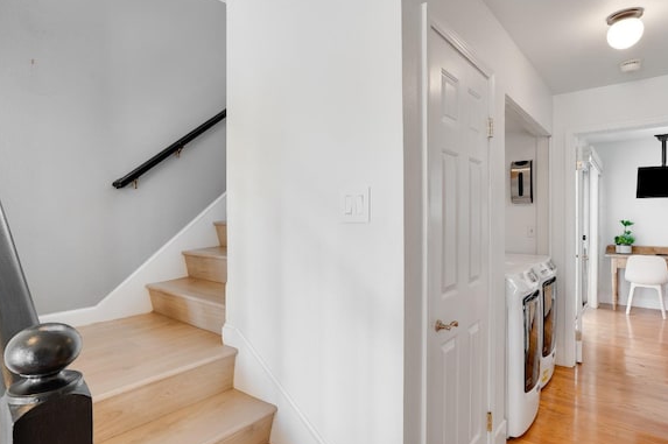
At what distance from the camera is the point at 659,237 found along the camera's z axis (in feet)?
18.4

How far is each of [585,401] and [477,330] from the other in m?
1.62

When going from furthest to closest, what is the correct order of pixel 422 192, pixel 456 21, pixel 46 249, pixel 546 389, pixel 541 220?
pixel 541 220 > pixel 546 389 > pixel 46 249 > pixel 456 21 > pixel 422 192

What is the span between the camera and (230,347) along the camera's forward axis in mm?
1849

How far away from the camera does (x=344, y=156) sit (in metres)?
1.42

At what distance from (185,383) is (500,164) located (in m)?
1.96

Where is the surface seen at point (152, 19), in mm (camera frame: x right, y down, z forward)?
(-1266, -1412, 2602)

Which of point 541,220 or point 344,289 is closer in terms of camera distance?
point 344,289

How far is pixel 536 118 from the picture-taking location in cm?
294

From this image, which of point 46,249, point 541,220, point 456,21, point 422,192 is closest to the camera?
point 422,192

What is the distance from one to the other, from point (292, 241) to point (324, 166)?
0.36 meters

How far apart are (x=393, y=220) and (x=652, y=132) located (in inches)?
228

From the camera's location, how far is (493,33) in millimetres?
2068

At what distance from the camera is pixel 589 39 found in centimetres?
237

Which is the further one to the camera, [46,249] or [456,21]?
[46,249]

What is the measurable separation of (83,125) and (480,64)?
7.48 feet

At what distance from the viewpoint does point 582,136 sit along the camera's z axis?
3.46 m

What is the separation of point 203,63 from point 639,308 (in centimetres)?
656

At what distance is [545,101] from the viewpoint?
320 cm

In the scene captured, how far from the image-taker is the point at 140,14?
2534 millimetres

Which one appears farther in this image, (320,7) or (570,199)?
(570,199)

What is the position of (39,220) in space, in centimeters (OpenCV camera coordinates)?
(-164, -1, 207)

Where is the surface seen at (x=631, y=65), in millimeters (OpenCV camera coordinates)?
(2115, -1112, 2720)
